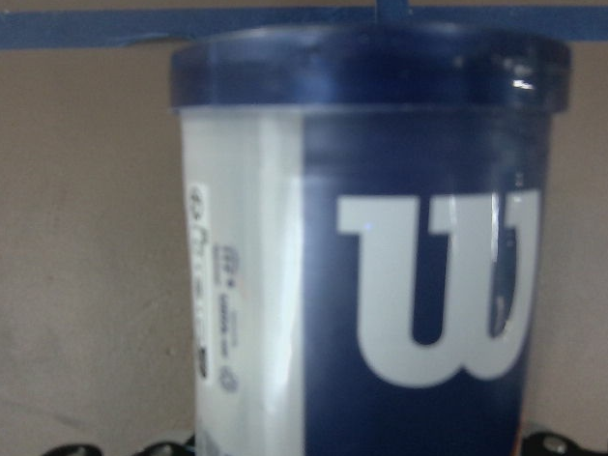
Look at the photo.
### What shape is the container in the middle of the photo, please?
Cylindrical

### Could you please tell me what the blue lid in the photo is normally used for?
Closing the container

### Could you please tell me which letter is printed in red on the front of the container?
The large letter on the container is a W, but it is white or light grey rather than red.

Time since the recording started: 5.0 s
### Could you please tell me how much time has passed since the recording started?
5.0 seconds have passed since the recording started.

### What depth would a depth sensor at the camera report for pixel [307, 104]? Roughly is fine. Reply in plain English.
About 2 inches.

